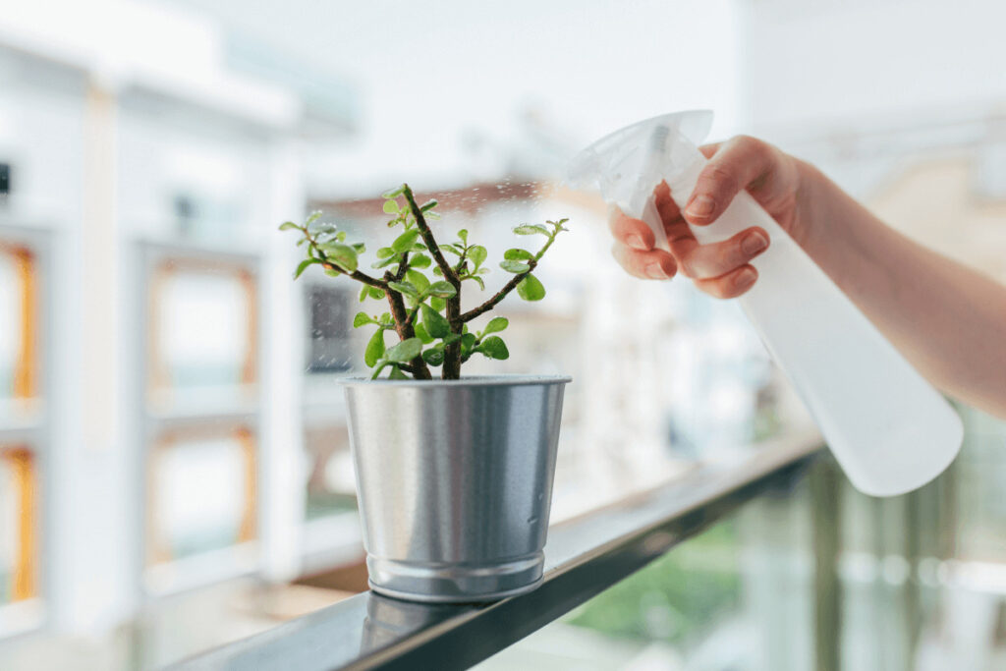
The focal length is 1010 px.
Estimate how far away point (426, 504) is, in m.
0.458
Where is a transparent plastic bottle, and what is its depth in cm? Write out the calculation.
Pixel: (793, 317)
Edge pixels: (624, 130), (937, 474)
Apparent size = √((937 - 624)² + (474 - 130)²) = 465 px
Physical size ≈ 27.6 cm
Depth = focal length · physical size / apparent size = 1010 · 27.6 / 465 = 59.9 cm
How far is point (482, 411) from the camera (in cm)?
45.5
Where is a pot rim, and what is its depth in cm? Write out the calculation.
Pixel: (462, 381)
Edge pixels: (339, 383), (571, 379)
Apparent size = √((571 - 339)² + (383 - 379)²) = 232 px
Physical size ≈ 11.0 cm
Depth = focal length · physical size / apparent size = 1010 · 11.0 / 232 = 47.9 cm
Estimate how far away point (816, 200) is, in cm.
71.7
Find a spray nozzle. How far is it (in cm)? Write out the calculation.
Pixel: (639, 156)
Edge pixels: (575, 186), (711, 119)
Apparent size = √((711 - 575)² + (186 - 119)²) = 152 px
Physical size ≈ 8.2 cm
Depth = focal length · physical size / apparent size = 1010 · 8.2 / 152 = 54.5 cm
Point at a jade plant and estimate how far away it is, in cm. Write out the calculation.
Pixel: (420, 291)
Edge pixels: (280, 228), (543, 297)
Apparent size = √((543 - 280)² + (297 - 228)²) = 272 px
Physical size ≈ 13.7 cm
Depth = focal length · physical size / apparent size = 1010 · 13.7 / 272 = 50.9 cm
